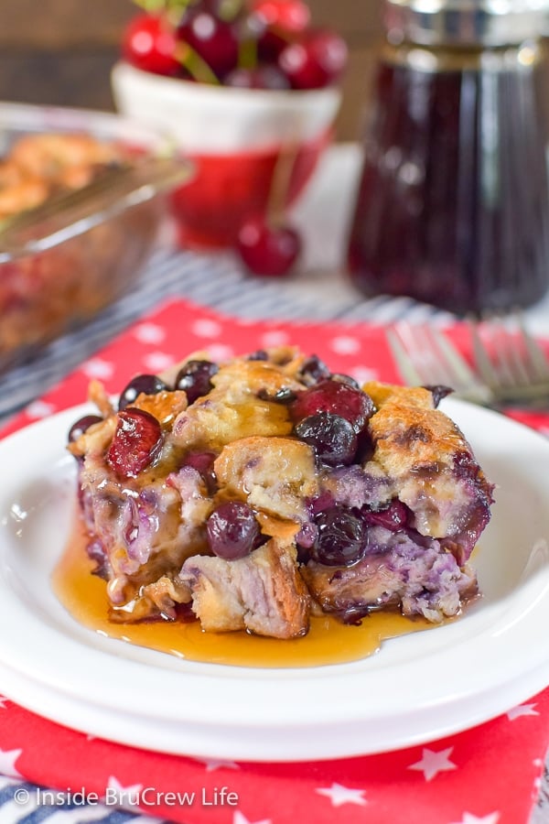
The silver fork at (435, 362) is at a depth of 523 millimetres.
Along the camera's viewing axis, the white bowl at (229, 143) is 657 millimetres out.
